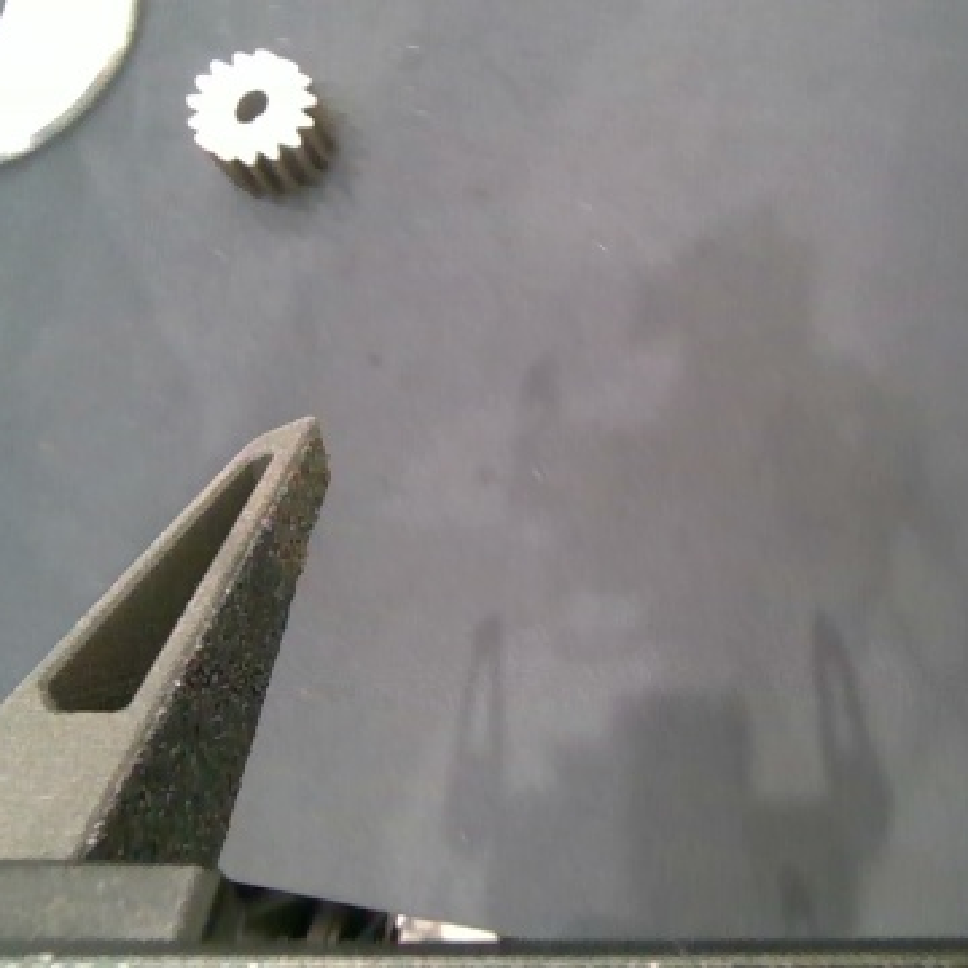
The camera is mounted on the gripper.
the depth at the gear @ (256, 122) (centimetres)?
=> 29.8 centimetres.
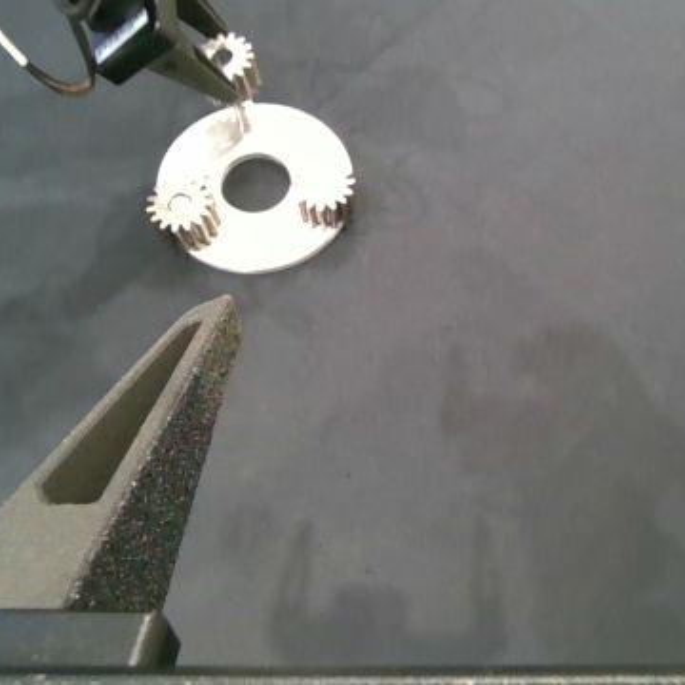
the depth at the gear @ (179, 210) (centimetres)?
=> 42.3 centimetres.
